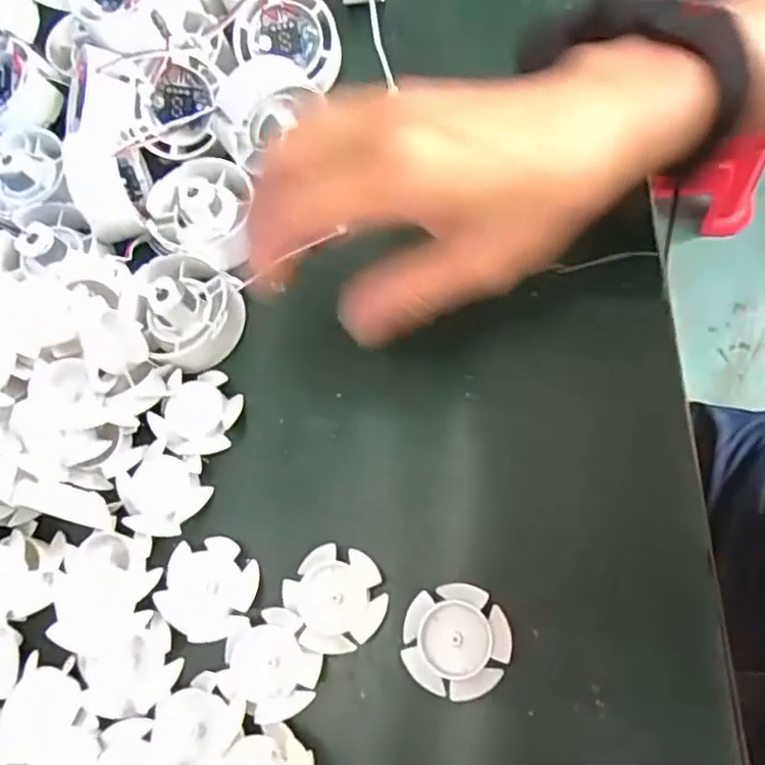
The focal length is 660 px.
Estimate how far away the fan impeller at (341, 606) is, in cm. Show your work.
Opposite edges: (332, 543), (332, 655)
Physical size ≈ 4.7 cm
Apparent size = 655 − 543 = 112 px
Distance = focal length × physical size ÷ apparent size = 660 × 4.7 ÷ 112 = 27.7 cm
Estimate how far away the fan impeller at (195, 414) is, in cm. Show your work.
Opposite edges: (147, 414), (241, 414)
Physical size ≈ 4.4 cm
Apparent size = 241 − 147 = 94 px
Distance = focal length × physical size ÷ apparent size = 660 × 4.4 ÷ 94 = 30.9 cm
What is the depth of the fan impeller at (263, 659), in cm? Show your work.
Opposite edges: (240, 625), (295, 715)
Physical size ≈ 4.3 cm
Apparent size = √((295 − 240)² + (715 − 625)²) = 105 px
Distance = focal length × physical size ÷ apparent size = 660 × 4.3 ÷ 105 = 27.0 cm
